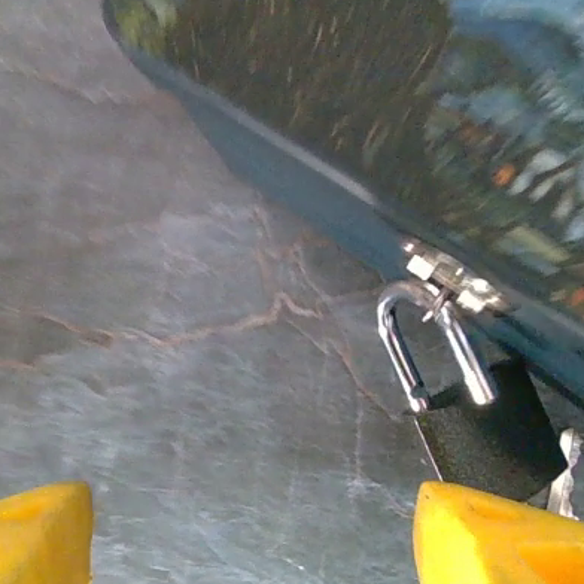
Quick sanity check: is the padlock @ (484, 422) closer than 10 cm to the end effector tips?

Yes

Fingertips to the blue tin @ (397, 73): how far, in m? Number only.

0.074

